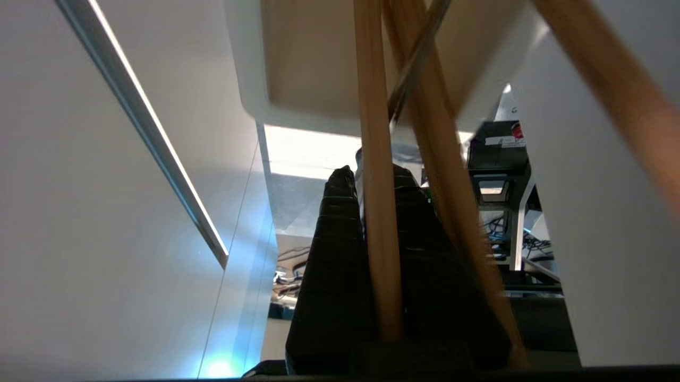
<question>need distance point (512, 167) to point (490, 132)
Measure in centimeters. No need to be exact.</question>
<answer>Roughly 13cm.</answer>
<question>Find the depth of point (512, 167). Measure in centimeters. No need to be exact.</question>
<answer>Somewhere near 67cm.</answer>
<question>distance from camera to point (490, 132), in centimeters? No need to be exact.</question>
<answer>I'd estimate 59cm.</answer>
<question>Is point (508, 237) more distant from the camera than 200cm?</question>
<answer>no</answer>
